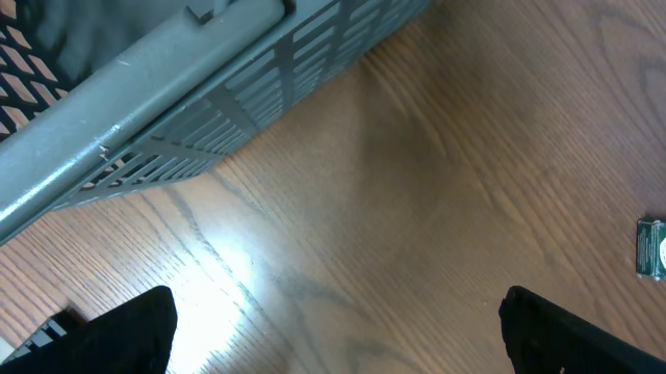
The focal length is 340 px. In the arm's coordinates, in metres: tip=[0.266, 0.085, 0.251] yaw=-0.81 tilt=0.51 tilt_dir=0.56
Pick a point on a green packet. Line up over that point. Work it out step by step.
Green packet: at (650, 230)
Spot straight below the gripper: (306, 230)
Offset right in the image ≈ 0.380 m
Offset up in the image ≈ 0.003 m
Image right, in the arm's axes = (cos(yaw), sin(yaw)) = (cos(-0.81), sin(-0.81)) = (0.689, -0.724)
Image up, in the arm's axes = (-sin(yaw), cos(yaw)) = (0.724, 0.689)
Move = offset right * image right + offset up * image up = 0.380 * (0.689, -0.724) + 0.003 * (0.724, 0.689) = (0.264, -0.273) m
Goal = tip + move = (0.266, 0.085) + (0.264, -0.273) = (0.530, -0.188) m
Distance to move = sqrt(0.264^2 + (-0.273)^2) = 0.380 m
Lined up to begin with (within 0.02 m)? 0.380 >= 0.02, so no
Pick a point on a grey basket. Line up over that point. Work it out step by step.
Grey basket: at (185, 95)
Spot straight below the gripper: (306, 230)
Offset right in the image ≈ -0.052 m
Offset up in the image ≈ 0.069 m
Image right, in the arm's axes = (cos(yaw), sin(yaw)) = (cos(-0.81), sin(-0.81)) = (0.689, -0.724)
Image up, in the arm's axes = (-sin(yaw), cos(yaw)) = (0.724, 0.689)
Move = offset right * image right + offset up * image up = -0.052 * (0.689, -0.724) + 0.069 * (0.724, 0.689) = (0.014, 0.085) m
Goal = tip + move = (0.266, 0.085) + (0.014, 0.085) = (0.280, 0.170) m
Distance to move = sqrt(0.014^2 + 0.085^2) = 0.086 m
Lined up to begin with (within 0.02 m)? 0.086 >= 0.02, so no
